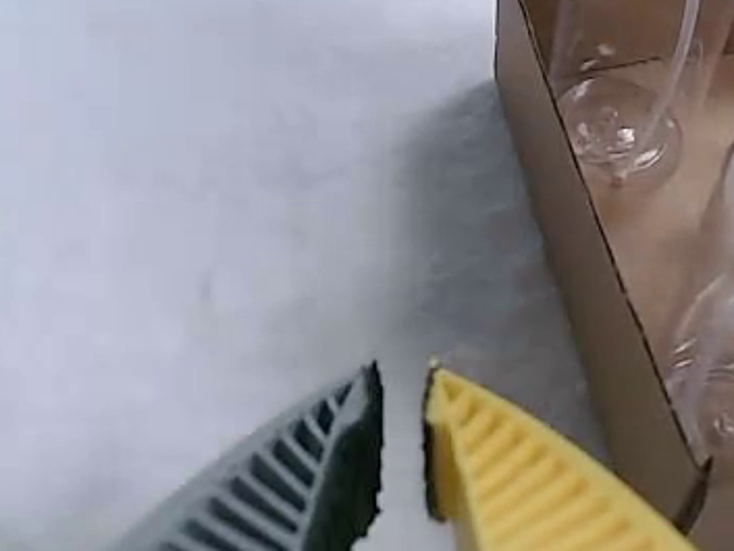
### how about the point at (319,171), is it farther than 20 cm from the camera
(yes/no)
yes

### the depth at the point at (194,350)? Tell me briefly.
24.5 cm, roughly.

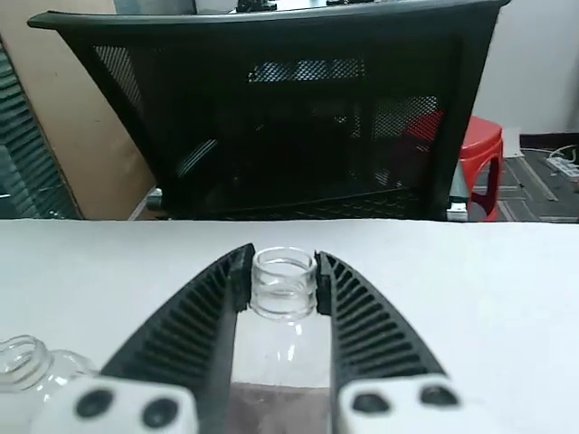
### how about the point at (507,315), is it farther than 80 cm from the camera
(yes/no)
no

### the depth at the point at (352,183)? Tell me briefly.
65.9 cm, roughly.

